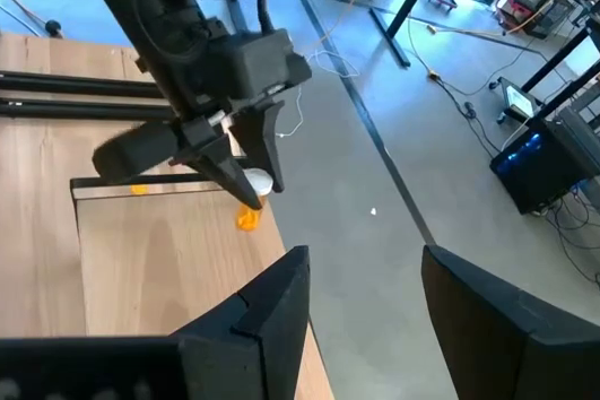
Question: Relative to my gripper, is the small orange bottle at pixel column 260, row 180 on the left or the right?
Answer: left

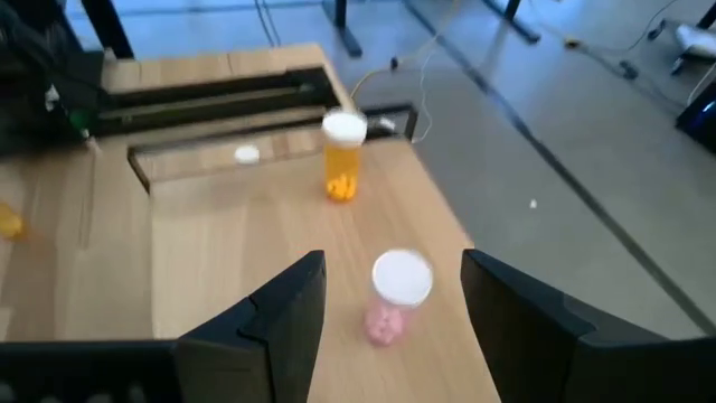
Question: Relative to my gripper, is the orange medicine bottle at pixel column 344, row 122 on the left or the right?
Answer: left

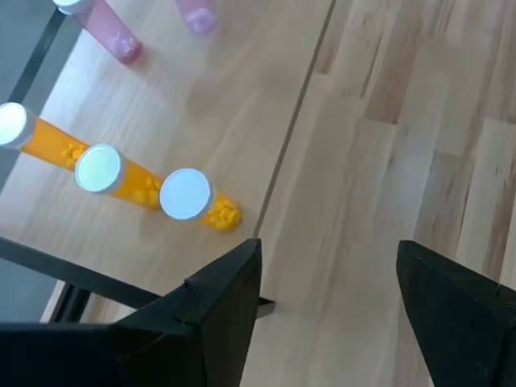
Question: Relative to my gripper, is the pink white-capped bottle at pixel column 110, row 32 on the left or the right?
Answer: left

